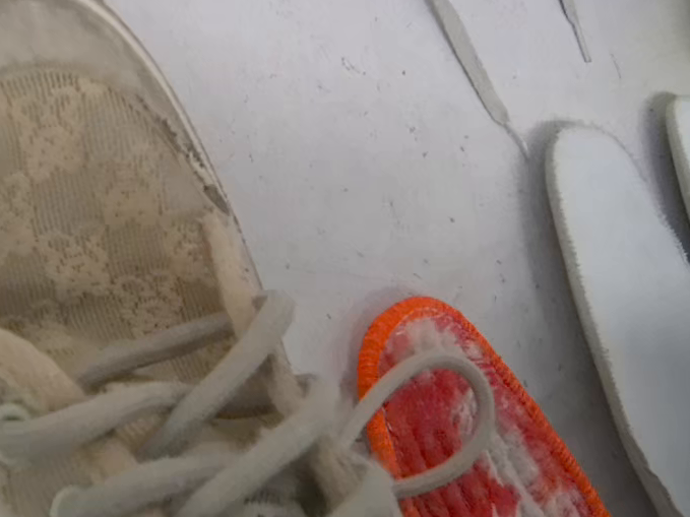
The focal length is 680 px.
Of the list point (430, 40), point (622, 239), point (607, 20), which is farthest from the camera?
point (607, 20)

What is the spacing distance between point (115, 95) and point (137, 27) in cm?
5.3

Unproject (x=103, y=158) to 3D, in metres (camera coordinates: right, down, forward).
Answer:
(-0.051, -0.020, 0.138)

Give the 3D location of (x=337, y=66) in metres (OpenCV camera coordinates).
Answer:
(-0.005, -0.060, 0.240)

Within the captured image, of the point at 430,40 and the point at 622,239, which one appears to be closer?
the point at 430,40

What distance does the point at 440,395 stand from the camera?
22.5cm

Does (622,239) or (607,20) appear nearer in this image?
(622,239)

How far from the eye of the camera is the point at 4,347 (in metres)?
0.10

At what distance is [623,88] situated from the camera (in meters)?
0.36

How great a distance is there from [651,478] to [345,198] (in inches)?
5.56

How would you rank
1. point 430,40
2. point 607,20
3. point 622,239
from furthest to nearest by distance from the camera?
point 607,20 → point 622,239 → point 430,40

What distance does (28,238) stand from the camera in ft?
0.41

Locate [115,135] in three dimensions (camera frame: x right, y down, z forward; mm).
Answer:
(-49, -25, 141)

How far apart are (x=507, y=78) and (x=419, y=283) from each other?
10.4 centimetres

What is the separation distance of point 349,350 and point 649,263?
0.15 meters

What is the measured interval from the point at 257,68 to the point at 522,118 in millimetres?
128

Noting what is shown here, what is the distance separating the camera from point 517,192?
0.29 m

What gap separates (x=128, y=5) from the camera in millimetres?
189

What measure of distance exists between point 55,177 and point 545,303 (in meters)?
0.20

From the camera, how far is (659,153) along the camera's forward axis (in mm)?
369

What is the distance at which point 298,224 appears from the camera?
21.3 centimetres

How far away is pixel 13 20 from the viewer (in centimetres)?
13.3
